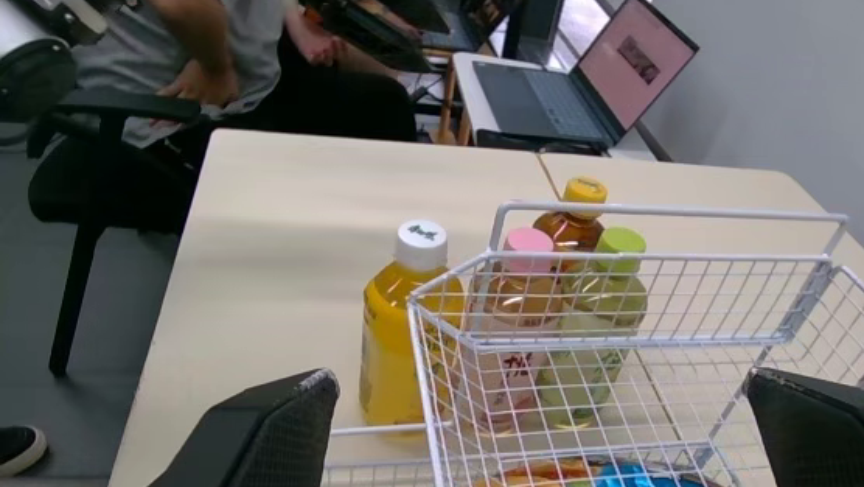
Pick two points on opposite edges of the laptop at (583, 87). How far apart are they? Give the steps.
Real span: about 41.9 cm
Edges: (500, 126), (689, 39)
Span in pixels = sqrt((689 - 500)^2 + (126 - 39)^2) = 208 px
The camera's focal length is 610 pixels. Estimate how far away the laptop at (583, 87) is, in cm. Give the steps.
Distance = focal length * real span / span in pixels = 610 * 41.9 / 208 = 122.9 cm
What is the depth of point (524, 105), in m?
1.297
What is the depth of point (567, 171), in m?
0.813
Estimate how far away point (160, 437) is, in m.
0.414
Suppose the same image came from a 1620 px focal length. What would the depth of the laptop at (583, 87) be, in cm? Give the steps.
Distance = focal length * real span / span in pixels = 1620 * 41.9 / 208 = 326.3 cm
